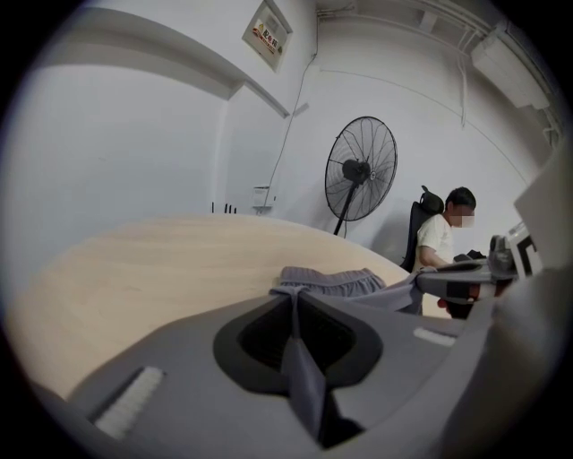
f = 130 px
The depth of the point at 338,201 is 92.5 centimetres.
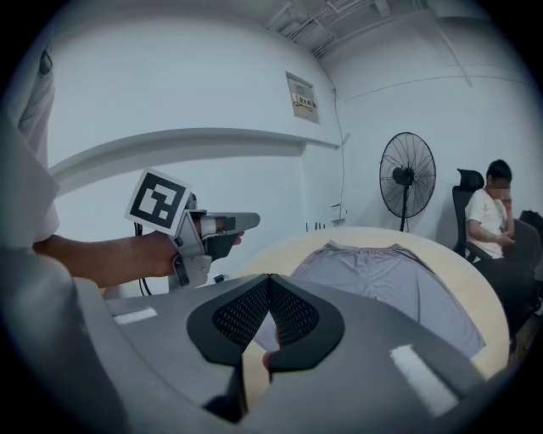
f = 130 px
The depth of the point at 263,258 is 56.3 centimetres.
